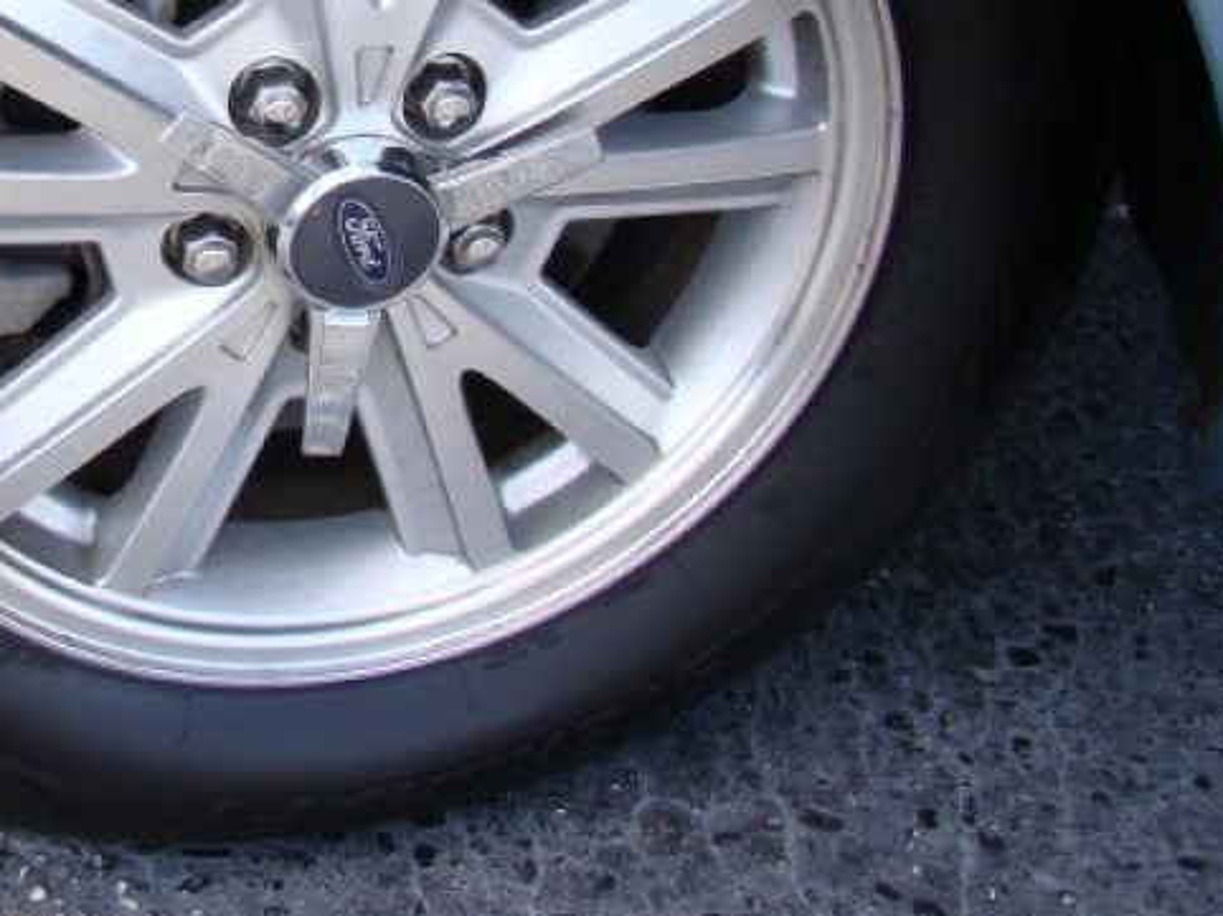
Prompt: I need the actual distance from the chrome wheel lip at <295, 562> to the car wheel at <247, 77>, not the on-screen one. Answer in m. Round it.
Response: 0.3 m

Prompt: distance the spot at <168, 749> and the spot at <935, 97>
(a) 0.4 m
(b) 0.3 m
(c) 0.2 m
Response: a

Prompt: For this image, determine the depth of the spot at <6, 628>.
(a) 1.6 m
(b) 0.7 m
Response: a

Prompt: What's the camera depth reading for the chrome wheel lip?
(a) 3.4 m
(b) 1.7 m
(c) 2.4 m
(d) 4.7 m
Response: b

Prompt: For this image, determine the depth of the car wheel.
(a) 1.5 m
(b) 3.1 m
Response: a

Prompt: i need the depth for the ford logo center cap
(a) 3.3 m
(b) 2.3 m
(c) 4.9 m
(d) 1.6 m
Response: d

